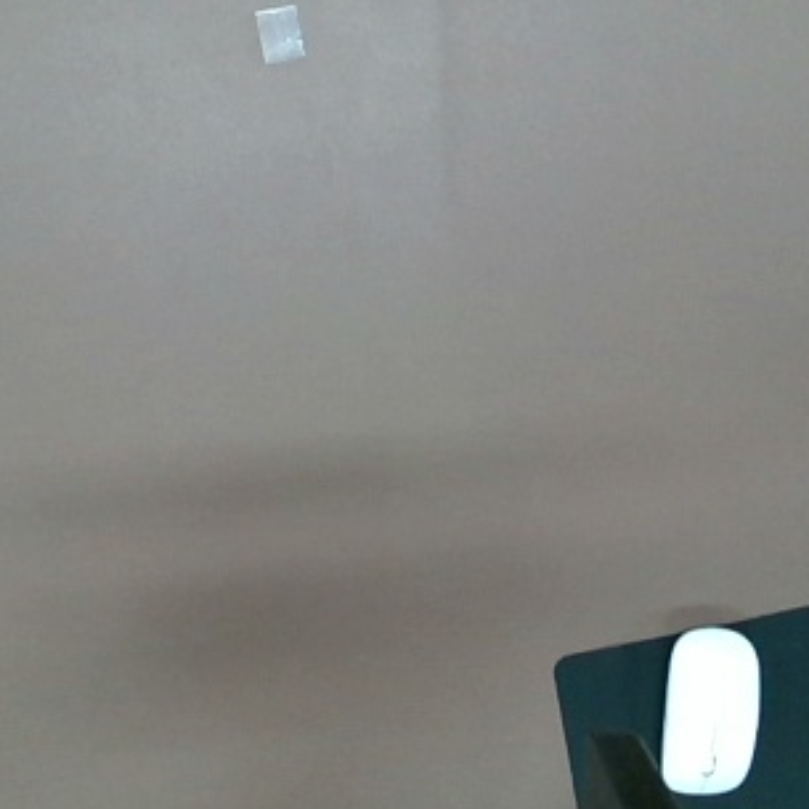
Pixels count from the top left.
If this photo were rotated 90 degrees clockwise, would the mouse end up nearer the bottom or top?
Bottom
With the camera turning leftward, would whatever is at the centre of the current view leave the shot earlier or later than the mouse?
Later
